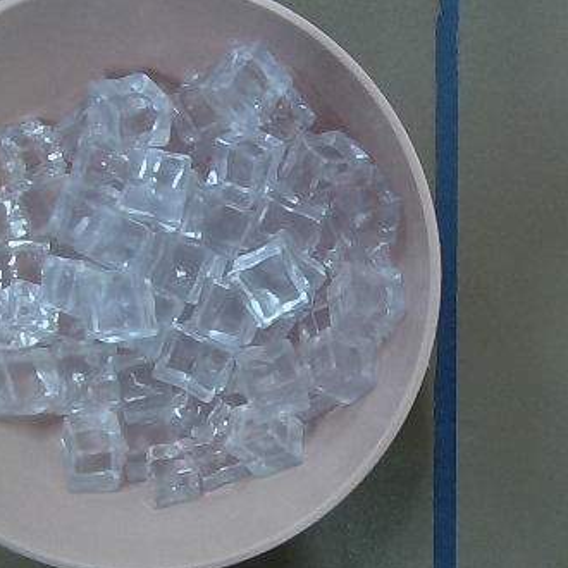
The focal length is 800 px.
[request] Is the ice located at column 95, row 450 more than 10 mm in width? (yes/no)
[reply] Yes
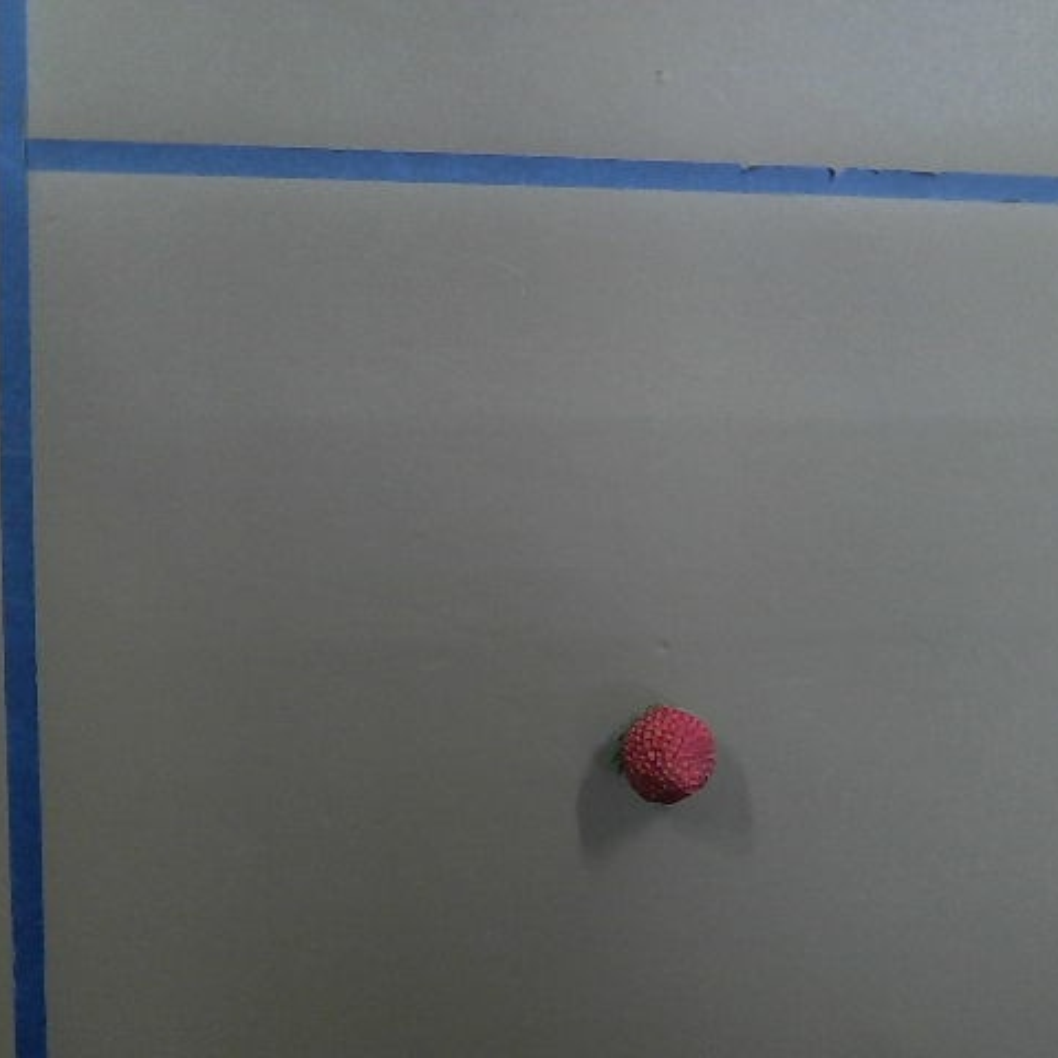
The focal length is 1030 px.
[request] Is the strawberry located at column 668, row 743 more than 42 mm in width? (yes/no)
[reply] No
